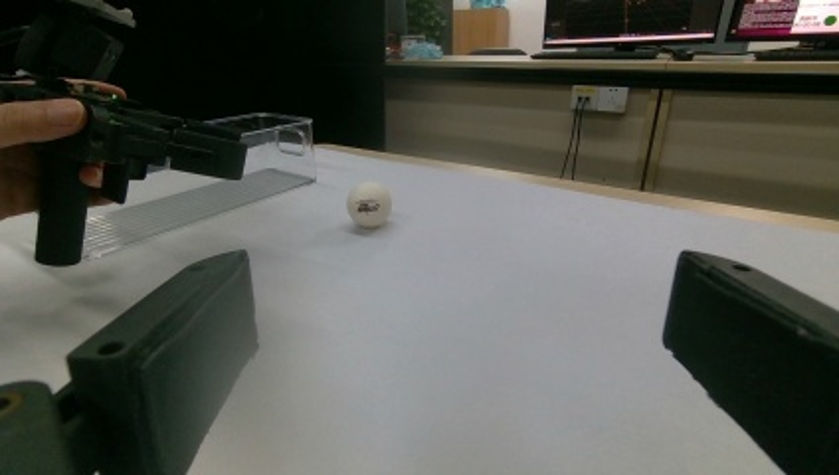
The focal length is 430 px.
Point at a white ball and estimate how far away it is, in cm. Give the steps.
Position in the image: (369, 200)
Edges: (347, 204), (390, 204)
Size in pixels = 390 - 347 = 43 px
Real size ≈ 3.7 cm
Depth = focal length · real size / size in pixels = 430 · 3.7 / 43 = 37.0 cm
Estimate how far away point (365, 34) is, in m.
1.358
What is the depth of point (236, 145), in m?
0.255
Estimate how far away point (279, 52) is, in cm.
115.4
